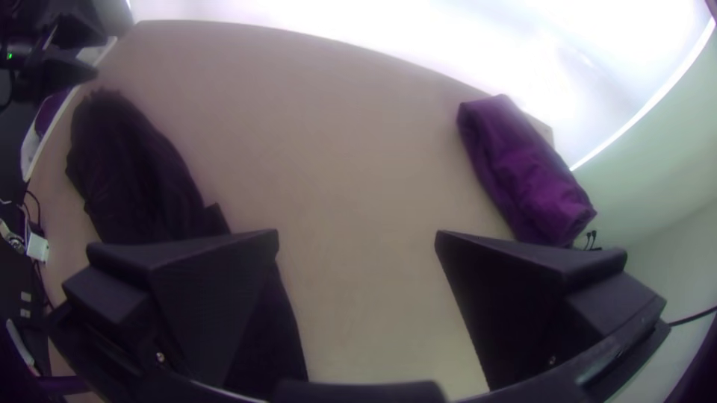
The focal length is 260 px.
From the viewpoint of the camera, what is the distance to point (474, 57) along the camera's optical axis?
19.64 inches

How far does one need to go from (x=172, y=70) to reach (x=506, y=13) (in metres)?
0.690

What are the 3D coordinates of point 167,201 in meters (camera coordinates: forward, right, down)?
(0.286, -0.270, 0.043)

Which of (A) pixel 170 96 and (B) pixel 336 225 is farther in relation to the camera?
(A) pixel 170 96

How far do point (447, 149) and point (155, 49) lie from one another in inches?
27.09

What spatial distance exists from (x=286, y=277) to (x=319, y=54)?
0.375 meters

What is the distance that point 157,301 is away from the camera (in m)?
0.037

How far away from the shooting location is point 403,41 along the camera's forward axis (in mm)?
530

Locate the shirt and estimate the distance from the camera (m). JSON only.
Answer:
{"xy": [142, 179], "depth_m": 0.292}

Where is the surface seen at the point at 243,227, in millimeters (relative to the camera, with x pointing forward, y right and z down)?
(290, -144, 71)

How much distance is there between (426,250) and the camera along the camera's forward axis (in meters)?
0.303

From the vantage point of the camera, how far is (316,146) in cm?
35.0

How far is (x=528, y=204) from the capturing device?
0.286m

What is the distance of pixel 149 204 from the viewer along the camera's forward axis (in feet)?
0.913

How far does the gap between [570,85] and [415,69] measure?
0.402 metres

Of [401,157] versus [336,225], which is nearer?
[336,225]

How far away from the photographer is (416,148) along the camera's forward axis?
36.6 centimetres

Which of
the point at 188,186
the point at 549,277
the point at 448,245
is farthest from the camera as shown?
the point at 188,186
